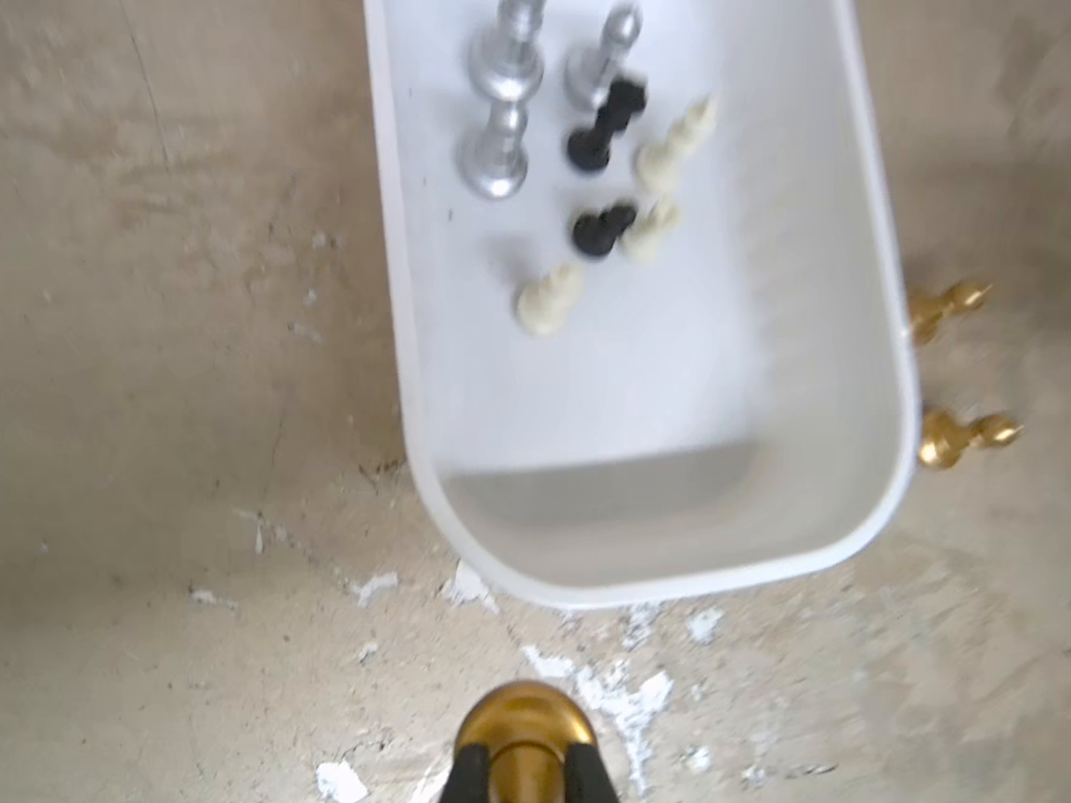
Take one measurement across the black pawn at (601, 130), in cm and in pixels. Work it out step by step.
True size ~ 3.9 cm
Opposite edges: (577, 168), (634, 81)
Size in the image = sqrt((634 - 577)**2 + (168 - 81)**2) = 104 px
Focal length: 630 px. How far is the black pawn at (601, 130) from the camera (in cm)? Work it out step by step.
Depth = focal length * true size / size in the image = 630 * 3.9 / 104 = 23.6 cm
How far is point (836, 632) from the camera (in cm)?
26.0
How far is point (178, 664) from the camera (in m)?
0.20
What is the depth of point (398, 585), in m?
0.22
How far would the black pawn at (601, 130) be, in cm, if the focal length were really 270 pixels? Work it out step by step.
Depth = focal length * true size / size in the image = 270 * 3.9 / 104 = 10.1 cm
